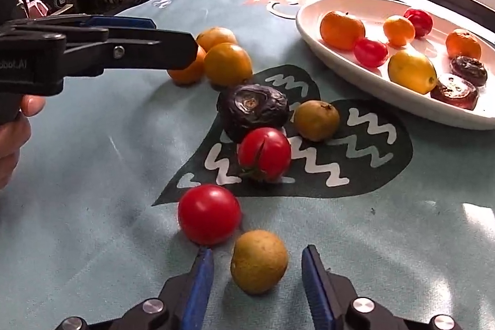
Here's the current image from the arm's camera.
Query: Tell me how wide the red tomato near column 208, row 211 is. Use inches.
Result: 1.2 inches.
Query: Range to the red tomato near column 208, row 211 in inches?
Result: 4.9 inches.
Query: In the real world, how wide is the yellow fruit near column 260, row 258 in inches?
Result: 0.9 inches.
